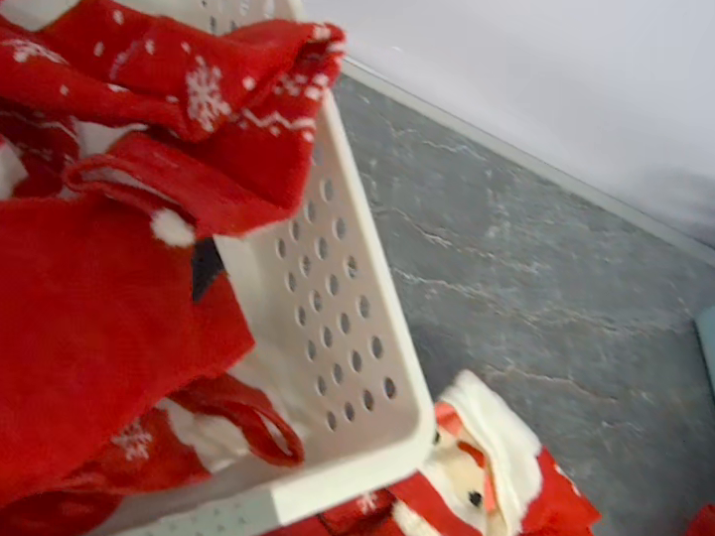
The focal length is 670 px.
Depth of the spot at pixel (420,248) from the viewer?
Roughly 0.361 meters from the viewpoint.
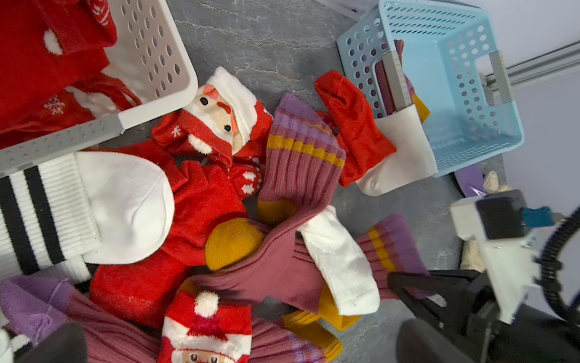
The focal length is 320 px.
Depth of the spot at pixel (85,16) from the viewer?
Roughly 0.189 meters from the viewpoint.
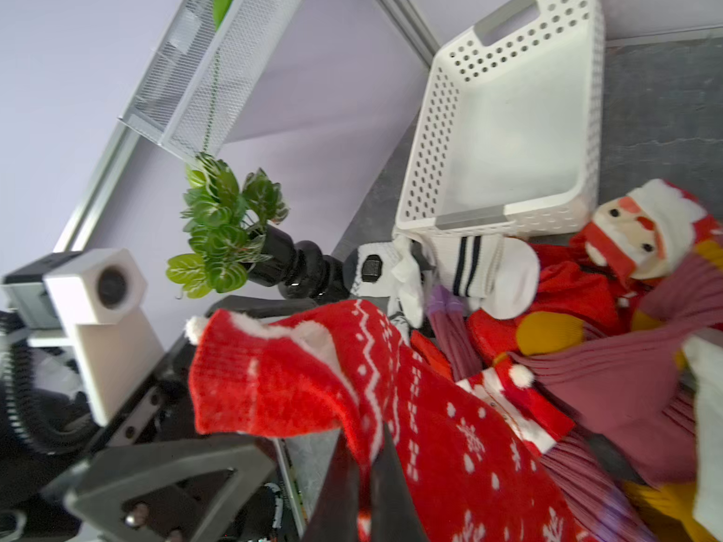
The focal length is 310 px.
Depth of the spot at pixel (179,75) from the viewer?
Roughly 0.443 meters from the viewpoint.
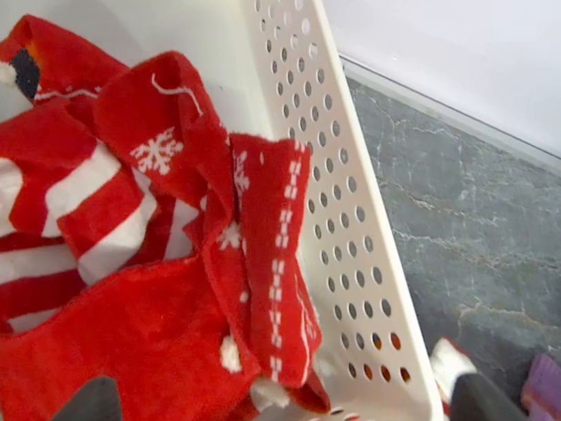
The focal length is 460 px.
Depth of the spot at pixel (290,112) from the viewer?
Roughly 0.285 meters from the viewpoint.
